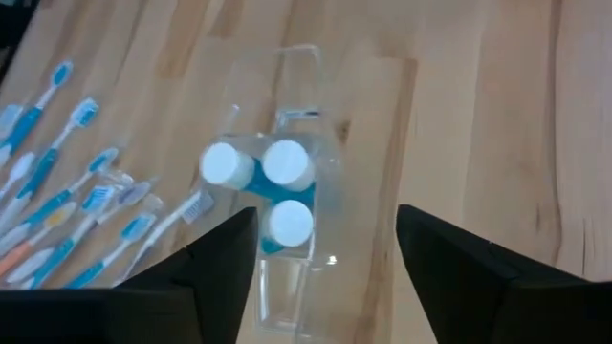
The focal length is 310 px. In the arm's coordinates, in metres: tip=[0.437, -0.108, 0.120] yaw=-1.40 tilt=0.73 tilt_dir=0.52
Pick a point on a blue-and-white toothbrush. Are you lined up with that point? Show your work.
Blue-and-white toothbrush: pixel (86, 110)
Going straight down, the gripper lands at: (370, 246)
Offset right in the picture ~ -0.288 m
Offset up in the picture ~ 0.147 m
Picture right, in the arm's axes = (cos(yaw), sin(yaw)) = (cos(-1.40), sin(-1.40)) = (0.170, -0.985)
Picture up, in the arm's axes = (-sin(yaw), cos(yaw)) = (0.985, 0.170)
Move = offset right * picture right + offset up * picture up = -0.288 * (0.170, -0.985) + 0.147 * (0.985, 0.170) = (0.096, 0.309) m
Target = tip + move = (0.437, -0.108) + (0.096, 0.309) = (0.533, 0.201) m
Distance to move = sqrt(0.096**2 + 0.309**2) = 0.324 m
Lined up (within 0.02 m)? 0.324 >= 0.02, so no
